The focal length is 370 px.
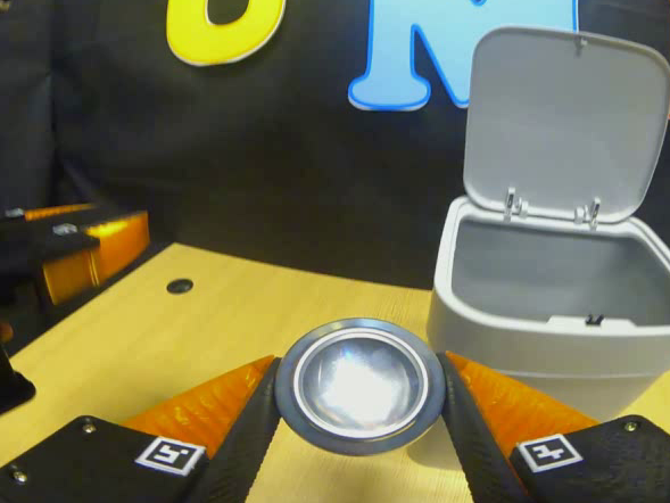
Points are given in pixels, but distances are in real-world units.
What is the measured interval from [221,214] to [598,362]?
633 mm

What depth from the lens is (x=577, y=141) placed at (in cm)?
25.3

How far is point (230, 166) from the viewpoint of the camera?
590 mm

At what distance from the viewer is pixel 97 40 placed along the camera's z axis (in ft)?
1.671

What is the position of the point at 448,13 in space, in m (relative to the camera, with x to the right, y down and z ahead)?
(0.143, -0.342, 0.352)

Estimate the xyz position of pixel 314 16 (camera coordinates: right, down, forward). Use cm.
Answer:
(-3.5, -36.9, 40.8)

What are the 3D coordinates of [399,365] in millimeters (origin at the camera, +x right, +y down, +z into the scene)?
(23, 49, 128)

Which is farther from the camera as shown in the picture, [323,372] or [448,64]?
[448,64]

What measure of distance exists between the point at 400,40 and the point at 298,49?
15.0cm

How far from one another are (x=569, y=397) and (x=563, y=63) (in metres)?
0.293

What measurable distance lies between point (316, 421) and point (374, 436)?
0.021 meters

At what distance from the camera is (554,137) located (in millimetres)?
259

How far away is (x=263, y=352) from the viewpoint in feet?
1.607

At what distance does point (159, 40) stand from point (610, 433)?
74.7 cm

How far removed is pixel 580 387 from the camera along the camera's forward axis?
0.189 m

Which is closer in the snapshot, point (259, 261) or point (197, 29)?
point (197, 29)

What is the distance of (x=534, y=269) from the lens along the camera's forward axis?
0.349 m

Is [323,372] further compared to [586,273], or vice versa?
[586,273]

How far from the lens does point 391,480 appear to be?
0.314 metres

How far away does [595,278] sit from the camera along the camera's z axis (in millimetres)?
322

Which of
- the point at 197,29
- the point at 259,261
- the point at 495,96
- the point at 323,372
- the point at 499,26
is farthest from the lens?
the point at 259,261

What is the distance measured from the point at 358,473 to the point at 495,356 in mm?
252

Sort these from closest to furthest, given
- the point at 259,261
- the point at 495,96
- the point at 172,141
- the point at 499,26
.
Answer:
the point at 499,26
the point at 495,96
the point at 172,141
the point at 259,261
